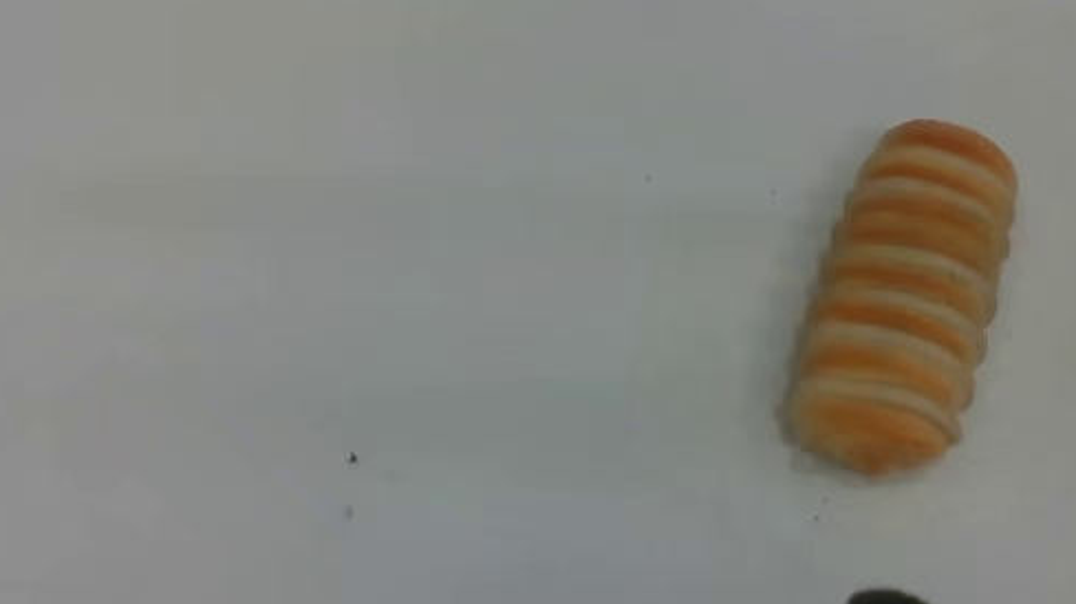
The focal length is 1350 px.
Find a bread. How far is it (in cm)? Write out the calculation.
Pixel: (900, 296)
Edge pixels: (817, 273), (991, 323)
Apparent size = √((991 - 817)² + (323 - 273)²) = 181 px
Actual size ≈ 6.6 cm
Distance = focal length · actual size / apparent size = 1350 · 6.6 / 181 = 49.2 cm
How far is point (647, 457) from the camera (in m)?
0.493
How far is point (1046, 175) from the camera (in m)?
0.561
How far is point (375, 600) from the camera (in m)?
0.464
